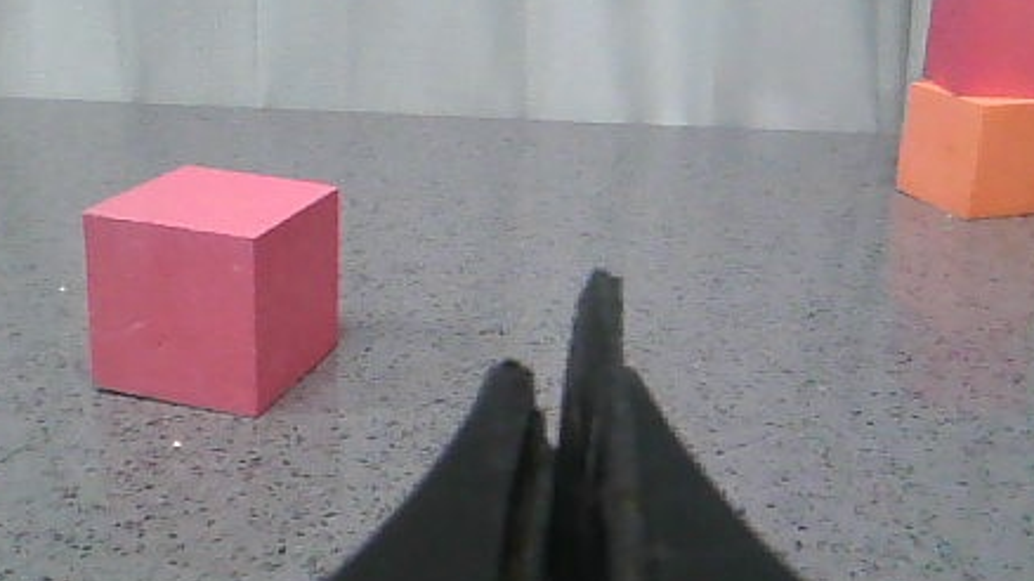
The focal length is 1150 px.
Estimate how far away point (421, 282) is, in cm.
49.1
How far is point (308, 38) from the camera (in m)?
0.78
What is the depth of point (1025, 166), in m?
0.61
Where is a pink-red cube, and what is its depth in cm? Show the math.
Location: (208, 260)
Opposite edges: (88, 290), (338, 290)
Span in the image = 338 − 88 = 250 px
True span ≈ 8.2 cm
Depth = focal length × true span / span in the image = 1150 × 8.2 / 250 = 37.7 cm
